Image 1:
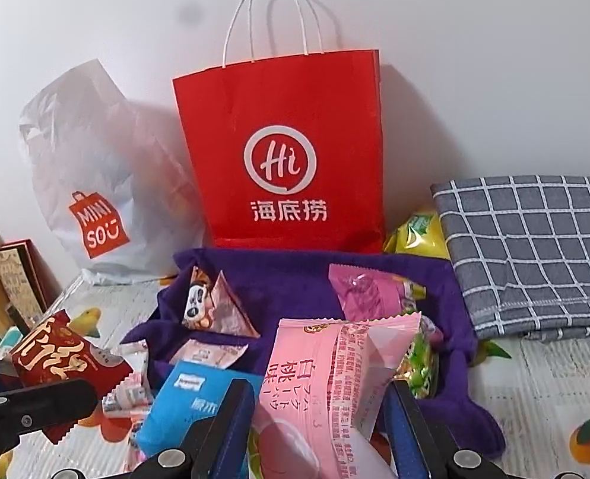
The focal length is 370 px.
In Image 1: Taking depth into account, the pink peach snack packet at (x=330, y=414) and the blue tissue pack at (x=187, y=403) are 200 mm apart.
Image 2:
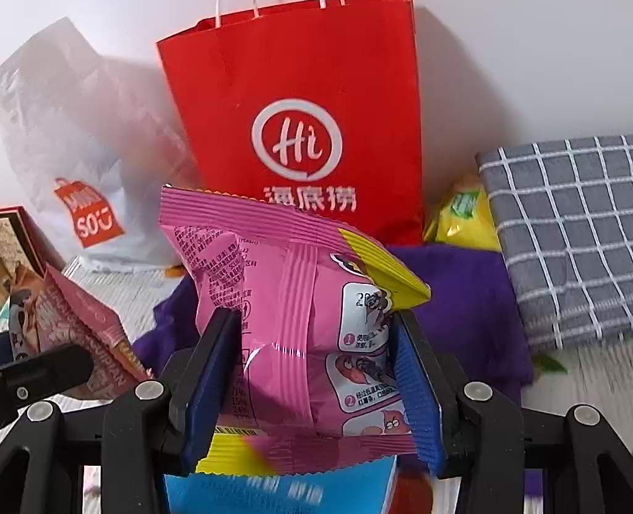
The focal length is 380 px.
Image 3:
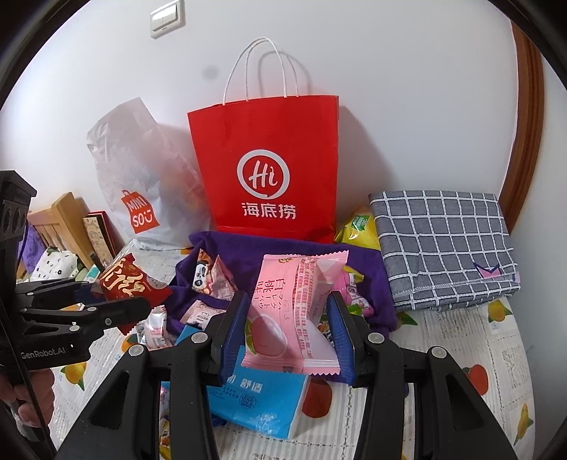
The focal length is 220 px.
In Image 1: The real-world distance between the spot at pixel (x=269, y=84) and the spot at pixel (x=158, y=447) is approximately 356 mm.
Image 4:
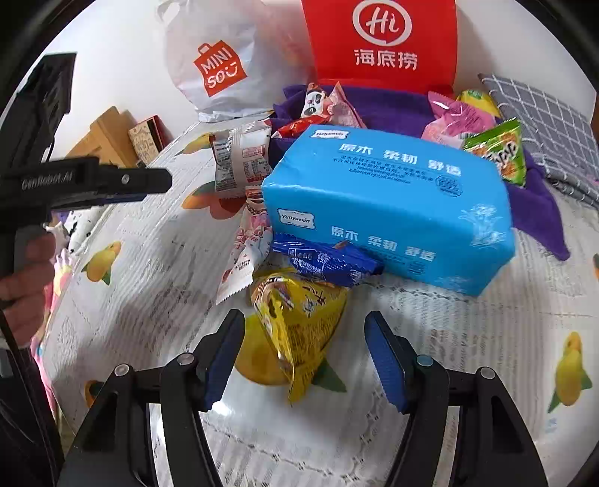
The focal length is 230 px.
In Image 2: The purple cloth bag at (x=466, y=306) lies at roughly 347 mm from the camera.
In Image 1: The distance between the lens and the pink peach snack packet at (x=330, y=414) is 89 mm.
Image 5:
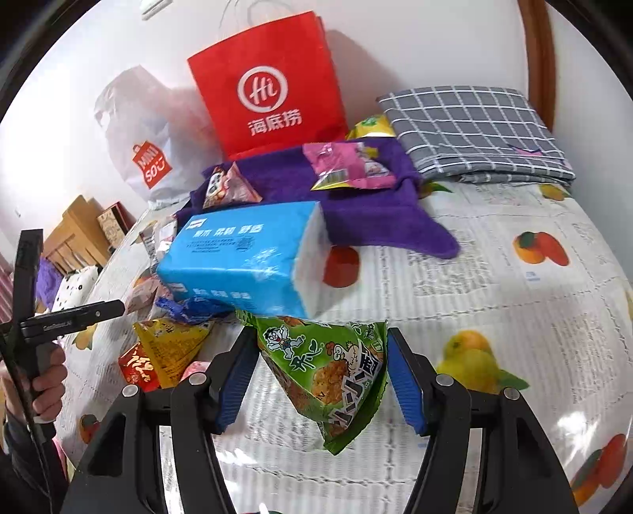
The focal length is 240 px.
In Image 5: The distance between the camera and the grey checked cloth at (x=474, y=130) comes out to 299 mm.
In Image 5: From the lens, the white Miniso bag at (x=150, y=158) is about 368 mm away.
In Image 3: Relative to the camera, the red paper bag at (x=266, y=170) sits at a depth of 316 mm.
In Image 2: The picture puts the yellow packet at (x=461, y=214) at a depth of 385 mm.
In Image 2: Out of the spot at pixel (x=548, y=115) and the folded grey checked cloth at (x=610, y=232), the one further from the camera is the spot at pixel (x=548, y=115).
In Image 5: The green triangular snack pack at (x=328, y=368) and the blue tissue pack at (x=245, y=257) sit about 114 mm from each other.
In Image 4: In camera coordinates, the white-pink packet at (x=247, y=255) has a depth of 133 mm.
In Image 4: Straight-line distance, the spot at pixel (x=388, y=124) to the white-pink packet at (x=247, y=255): 262 mm.
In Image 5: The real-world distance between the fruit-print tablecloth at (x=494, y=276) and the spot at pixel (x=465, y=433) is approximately 179 mm.
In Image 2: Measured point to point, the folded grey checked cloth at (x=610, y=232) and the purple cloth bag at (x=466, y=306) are 187 mm apart.
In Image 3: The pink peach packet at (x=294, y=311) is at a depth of 96 mm.
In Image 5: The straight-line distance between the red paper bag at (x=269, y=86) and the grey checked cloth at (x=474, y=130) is 345 mm.
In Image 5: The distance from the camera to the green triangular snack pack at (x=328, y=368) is 90 mm.
